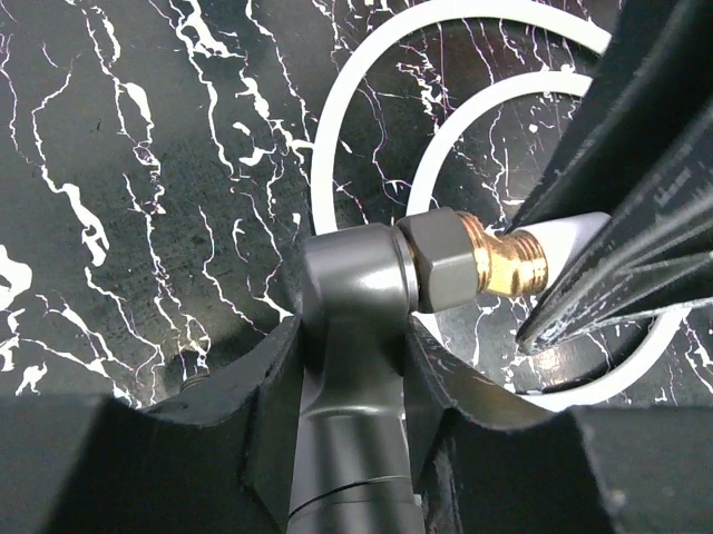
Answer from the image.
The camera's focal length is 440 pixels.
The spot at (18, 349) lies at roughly 24.9 centimetres from the camera.
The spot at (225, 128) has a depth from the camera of 27.8 centimetres.
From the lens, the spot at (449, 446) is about 7.4 centimetres away.
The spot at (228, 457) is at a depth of 6.2 centimetres.
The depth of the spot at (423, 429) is 9.9 centimetres.
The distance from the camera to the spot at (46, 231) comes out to 25.5 centimetres.
